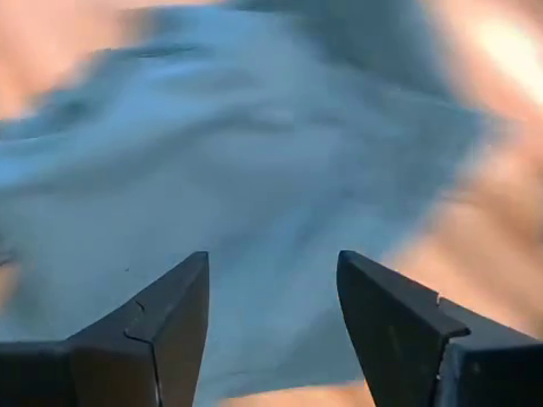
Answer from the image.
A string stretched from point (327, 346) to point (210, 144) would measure 18 centimeters.
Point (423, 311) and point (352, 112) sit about 23 centimeters from each other.
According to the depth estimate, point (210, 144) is 29 centimeters from the camera.
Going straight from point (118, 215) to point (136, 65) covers 13 centimeters.
